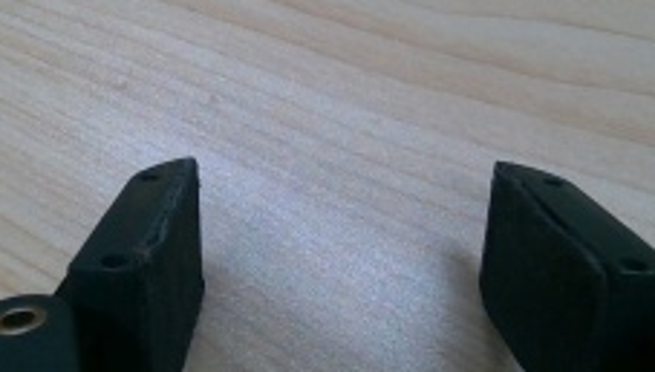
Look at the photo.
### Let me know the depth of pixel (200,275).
About 10.3 cm

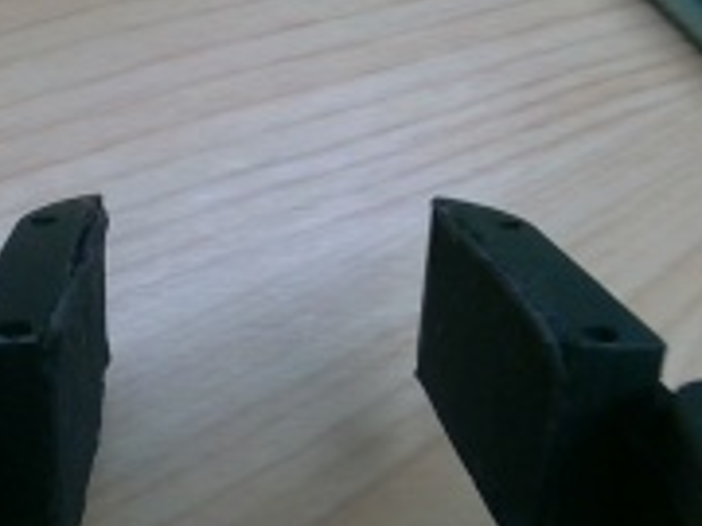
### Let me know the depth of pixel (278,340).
About 12.2 cm

